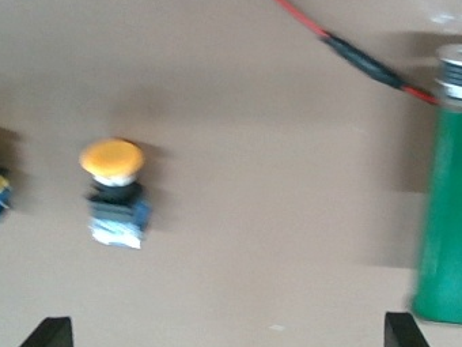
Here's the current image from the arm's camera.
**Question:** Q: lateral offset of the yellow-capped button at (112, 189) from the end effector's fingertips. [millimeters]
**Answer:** 99 mm to the left

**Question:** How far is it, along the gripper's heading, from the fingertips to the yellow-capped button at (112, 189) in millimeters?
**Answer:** around 212 mm

